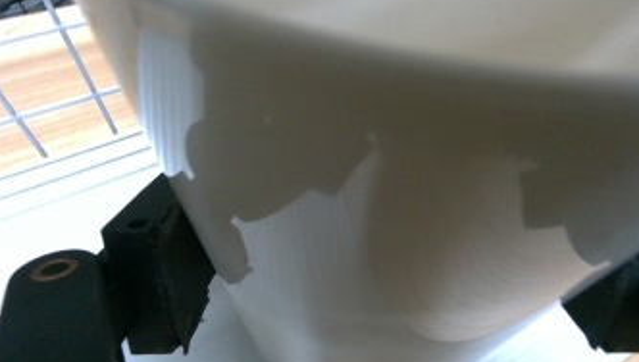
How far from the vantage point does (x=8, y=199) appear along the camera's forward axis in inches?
6.26

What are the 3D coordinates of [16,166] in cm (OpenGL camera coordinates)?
(-11.8, 0.6, -17.0)

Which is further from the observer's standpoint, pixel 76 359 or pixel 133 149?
pixel 133 149

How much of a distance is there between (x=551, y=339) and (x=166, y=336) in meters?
0.108

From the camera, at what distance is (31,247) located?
0.146 m

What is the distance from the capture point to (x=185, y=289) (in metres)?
0.082

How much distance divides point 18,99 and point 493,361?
0.225m

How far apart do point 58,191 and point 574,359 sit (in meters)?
0.185

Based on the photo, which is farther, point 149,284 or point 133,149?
point 133,149

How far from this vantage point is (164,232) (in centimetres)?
7.4

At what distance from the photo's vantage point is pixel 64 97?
0.202 metres

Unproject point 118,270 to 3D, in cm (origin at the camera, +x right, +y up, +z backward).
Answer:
(-3.5, -1.6, -7.5)

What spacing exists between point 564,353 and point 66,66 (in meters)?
0.249

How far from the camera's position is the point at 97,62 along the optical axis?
0.703 feet

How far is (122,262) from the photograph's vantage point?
2.93 inches

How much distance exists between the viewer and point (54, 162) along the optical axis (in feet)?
0.561

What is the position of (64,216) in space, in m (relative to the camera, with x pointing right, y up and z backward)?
(-0.091, -0.013, -0.154)

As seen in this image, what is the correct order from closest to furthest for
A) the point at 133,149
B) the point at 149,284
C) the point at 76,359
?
1. the point at 76,359
2. the point at 149,284
3. the point at 133,149

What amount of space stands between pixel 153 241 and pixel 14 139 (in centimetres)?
14.8

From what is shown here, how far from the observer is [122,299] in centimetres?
7.5

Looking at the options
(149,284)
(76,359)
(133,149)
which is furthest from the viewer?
(133,149)
